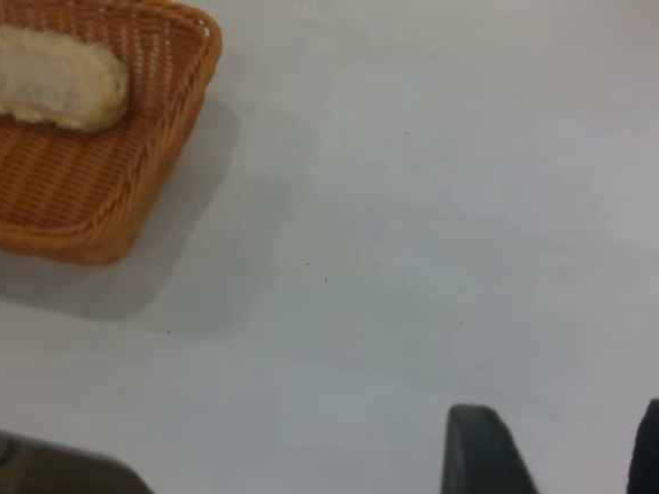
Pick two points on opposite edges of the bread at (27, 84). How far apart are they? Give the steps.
Physical span ≈ 6.4 cm
Edge pixels: (22, 120), (37, 31)
Apparent span = √((37 - 22)² + (120 - 31)²) = 90 px
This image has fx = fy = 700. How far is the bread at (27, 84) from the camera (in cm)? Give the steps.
Distance = focal length · physical span / apparent span = 700 · 6.4 / 90 = 49.8 cm
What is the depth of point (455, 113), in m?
0.54
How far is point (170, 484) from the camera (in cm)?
40.8
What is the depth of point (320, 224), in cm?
49.0
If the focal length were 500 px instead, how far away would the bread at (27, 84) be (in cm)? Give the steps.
Distance = focal length · physical span / apparent span = 500 · 6.4 / 90 = 35.6 cm
